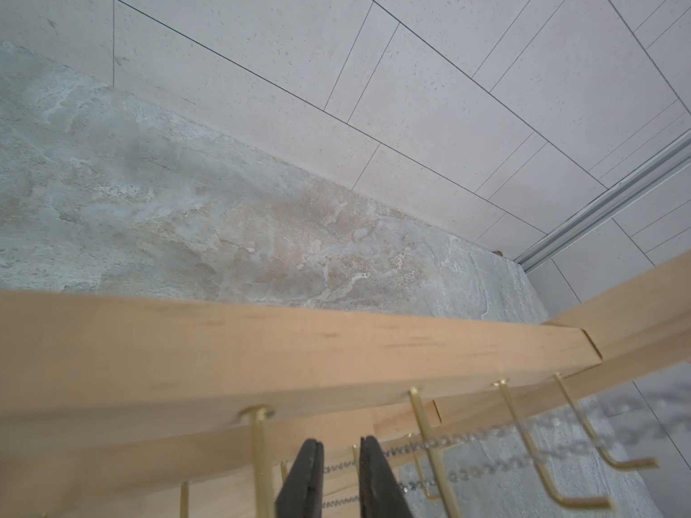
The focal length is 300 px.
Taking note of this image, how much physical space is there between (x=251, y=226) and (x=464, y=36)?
0.331 m

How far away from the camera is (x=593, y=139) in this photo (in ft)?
1.615

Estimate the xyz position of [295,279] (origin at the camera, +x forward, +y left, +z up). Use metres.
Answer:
(0.292, 0.049, -0.020)

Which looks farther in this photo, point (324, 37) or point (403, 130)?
point (403, 130)

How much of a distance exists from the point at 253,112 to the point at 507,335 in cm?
41.0

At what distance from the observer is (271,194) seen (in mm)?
344

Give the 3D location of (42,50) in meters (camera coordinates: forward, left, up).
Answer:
(0.297, 0.291, 0.188)

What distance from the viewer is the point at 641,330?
0.111 m

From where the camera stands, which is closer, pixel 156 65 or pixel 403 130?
pixel 156 65

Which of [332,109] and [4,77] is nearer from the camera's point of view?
[4,77]

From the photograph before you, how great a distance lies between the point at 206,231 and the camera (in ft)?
0.891

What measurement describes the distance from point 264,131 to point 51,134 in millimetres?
223

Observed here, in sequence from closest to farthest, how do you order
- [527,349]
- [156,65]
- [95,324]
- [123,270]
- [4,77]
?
[95,324] < [527,349] < [123,270] < [4,77] < [156,65]

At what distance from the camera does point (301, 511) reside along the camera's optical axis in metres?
0.061

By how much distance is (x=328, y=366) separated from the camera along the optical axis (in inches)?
2.22

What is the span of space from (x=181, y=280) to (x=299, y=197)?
0.567 ft

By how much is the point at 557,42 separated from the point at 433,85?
15.2cm

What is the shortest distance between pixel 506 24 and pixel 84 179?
46.3cm

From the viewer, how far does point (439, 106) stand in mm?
433

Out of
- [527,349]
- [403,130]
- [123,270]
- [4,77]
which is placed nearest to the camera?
[527,349]

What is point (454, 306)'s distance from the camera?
40.9 centimetres

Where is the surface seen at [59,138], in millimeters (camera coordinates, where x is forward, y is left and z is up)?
(251, 236, 93)

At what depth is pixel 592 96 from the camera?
444 mm
